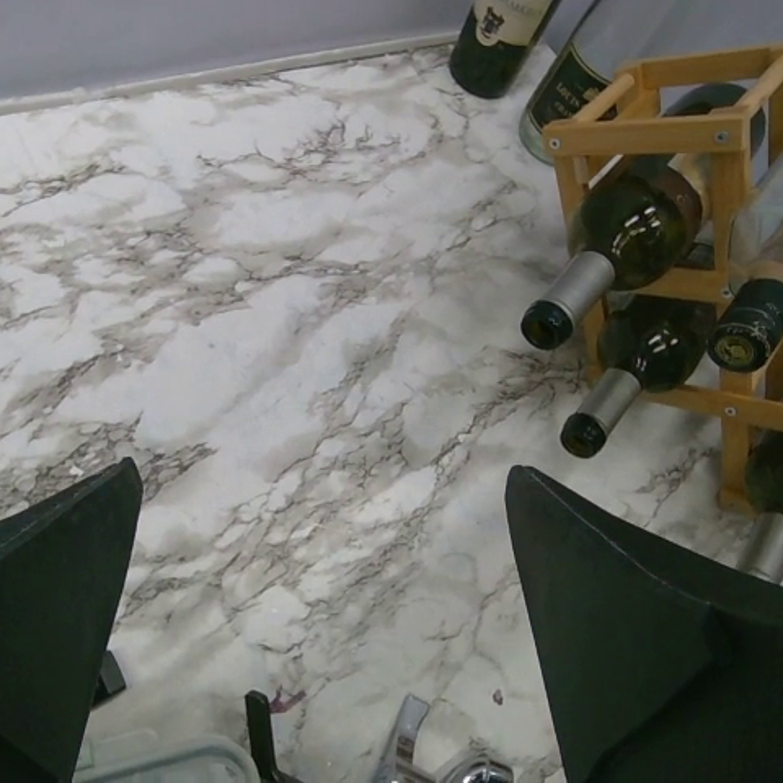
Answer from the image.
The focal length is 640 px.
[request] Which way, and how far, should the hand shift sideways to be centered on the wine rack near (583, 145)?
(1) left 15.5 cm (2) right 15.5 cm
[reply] (2)
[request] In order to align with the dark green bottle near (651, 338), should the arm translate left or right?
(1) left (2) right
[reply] (2)
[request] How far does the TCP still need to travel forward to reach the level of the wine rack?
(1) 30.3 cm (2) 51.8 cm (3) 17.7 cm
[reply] (1)
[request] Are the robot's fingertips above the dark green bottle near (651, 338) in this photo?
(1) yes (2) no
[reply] (2)
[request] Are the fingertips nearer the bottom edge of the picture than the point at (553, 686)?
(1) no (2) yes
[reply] (1)
